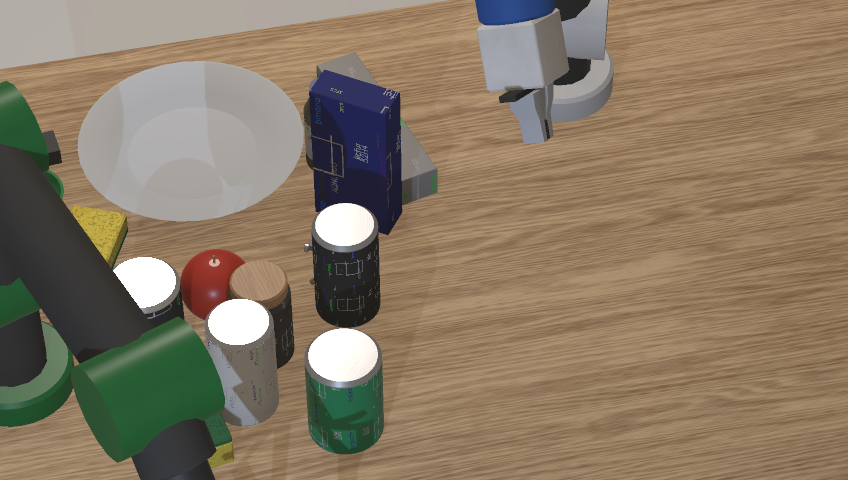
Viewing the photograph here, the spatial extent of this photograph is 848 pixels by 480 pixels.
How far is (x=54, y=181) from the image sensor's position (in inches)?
109.36

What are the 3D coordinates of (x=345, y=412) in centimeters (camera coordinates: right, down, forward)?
(-7.5, 16.4, 250.0)

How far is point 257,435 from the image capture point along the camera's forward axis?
2569 mm

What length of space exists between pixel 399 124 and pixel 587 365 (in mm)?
310

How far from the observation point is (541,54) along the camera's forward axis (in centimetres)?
233.7

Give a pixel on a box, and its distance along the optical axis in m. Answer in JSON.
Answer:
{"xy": [356, 146], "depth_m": 2.669}

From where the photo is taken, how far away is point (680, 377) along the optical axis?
2.616 meters

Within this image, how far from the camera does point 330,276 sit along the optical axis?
8.545 feet

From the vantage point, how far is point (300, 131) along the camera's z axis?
110.93 inches

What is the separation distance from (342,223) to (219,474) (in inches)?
10.81

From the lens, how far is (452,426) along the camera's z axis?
8.450 feet

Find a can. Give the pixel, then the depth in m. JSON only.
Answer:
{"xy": [346, 265], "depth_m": 2.587}

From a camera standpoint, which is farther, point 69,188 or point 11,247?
point 69,188

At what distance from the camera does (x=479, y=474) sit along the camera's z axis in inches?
99.82

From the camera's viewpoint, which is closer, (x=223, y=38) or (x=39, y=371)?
(x=39, y=371)

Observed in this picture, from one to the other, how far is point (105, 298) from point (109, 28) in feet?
5.878

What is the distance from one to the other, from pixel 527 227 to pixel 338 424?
0.360 m

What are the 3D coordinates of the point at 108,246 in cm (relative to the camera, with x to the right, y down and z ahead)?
(-32.4, 0.7, 270.5)
